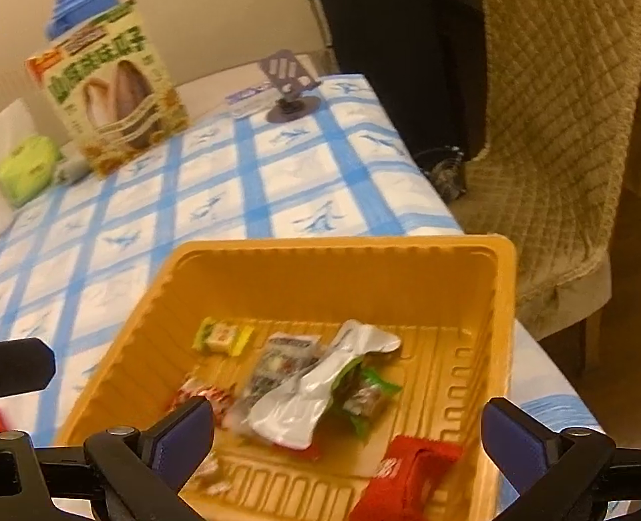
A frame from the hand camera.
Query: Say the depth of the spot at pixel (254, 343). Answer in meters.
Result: Estimated at 0.401 meters.
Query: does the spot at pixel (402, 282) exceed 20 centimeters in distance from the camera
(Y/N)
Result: Y.
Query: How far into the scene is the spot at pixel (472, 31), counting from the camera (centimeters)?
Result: It's 282.6 centimeters away.
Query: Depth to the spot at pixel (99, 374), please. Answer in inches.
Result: 13.0 inches, roughly.
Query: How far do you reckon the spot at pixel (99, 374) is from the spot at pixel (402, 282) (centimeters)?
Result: That's roughly 22.9 centimeters.
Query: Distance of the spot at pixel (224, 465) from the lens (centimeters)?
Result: 32.0 centimeters, roughly.
